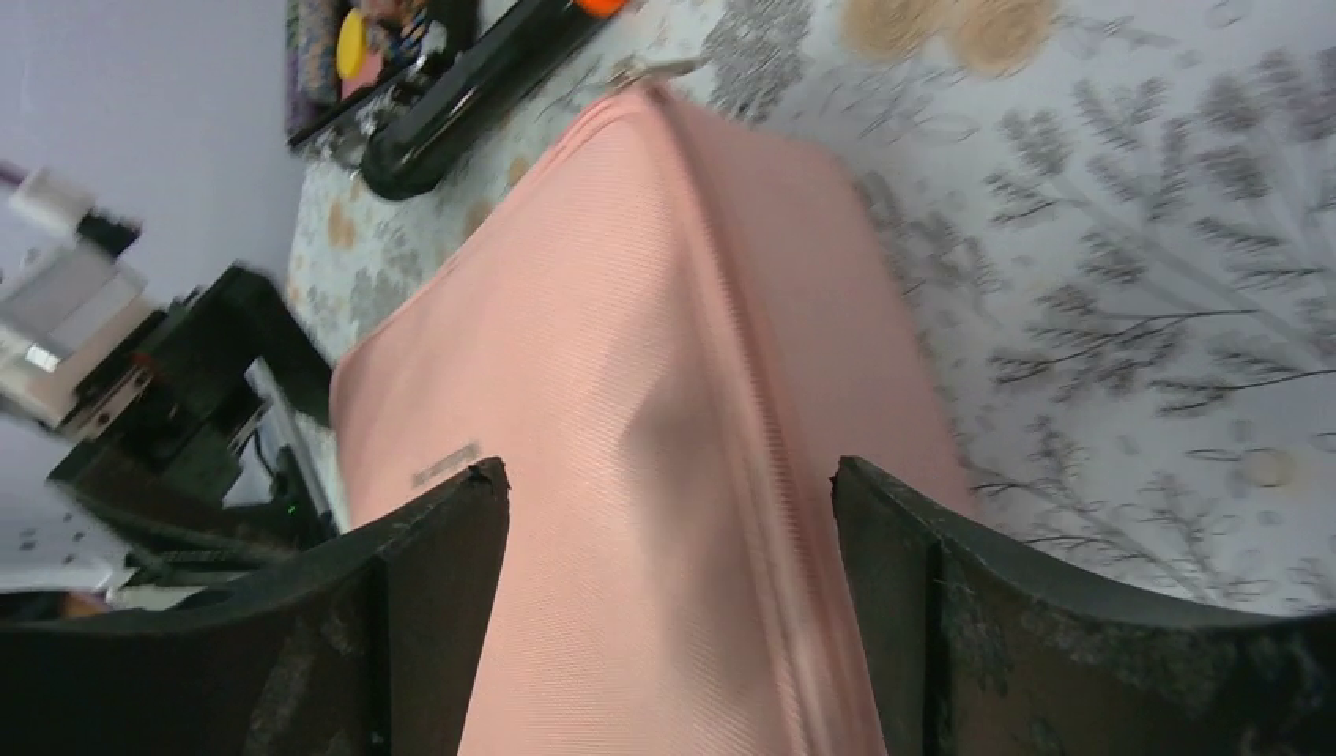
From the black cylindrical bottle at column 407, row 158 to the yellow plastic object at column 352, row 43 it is 7.0 inches.
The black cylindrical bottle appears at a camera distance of 16.8 inches.
